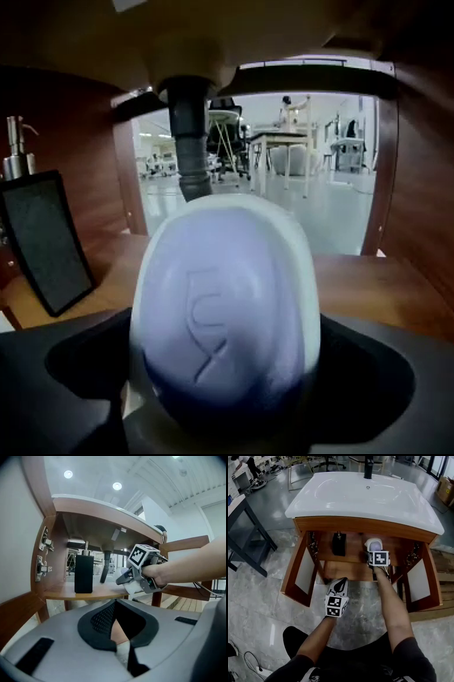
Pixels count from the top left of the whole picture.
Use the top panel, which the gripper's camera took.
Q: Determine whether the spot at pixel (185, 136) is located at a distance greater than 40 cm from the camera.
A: nope
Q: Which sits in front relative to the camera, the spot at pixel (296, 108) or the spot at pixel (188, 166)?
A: the spot at pixel (188, 166)
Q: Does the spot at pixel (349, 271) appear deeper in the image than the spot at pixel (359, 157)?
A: nope
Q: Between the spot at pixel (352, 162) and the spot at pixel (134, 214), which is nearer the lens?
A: the spot at pixel (134, 214)
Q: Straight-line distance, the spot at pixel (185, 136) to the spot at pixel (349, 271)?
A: 22.7 cm
